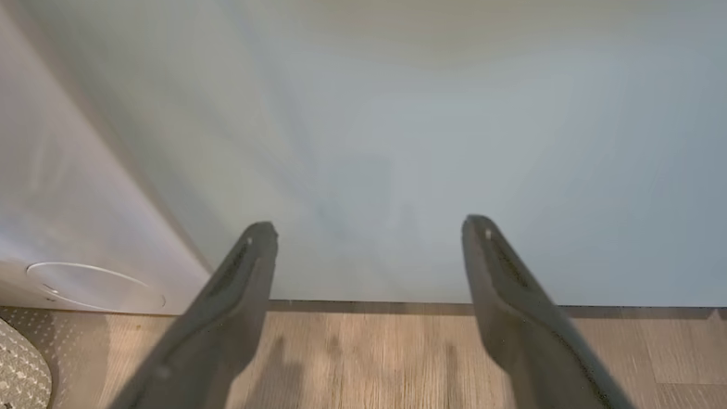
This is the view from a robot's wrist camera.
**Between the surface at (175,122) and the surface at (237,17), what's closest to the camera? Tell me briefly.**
The surface at (237,17), by the look of it.

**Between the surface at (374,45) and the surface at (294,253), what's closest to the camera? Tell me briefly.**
The surface at (374,45), by the look of it.

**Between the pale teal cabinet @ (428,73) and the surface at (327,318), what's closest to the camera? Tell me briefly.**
The pale teal cabinet @ (428,73), by the look of it.

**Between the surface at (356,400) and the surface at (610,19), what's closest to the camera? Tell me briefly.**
The surface at (610,19), by the look of it.

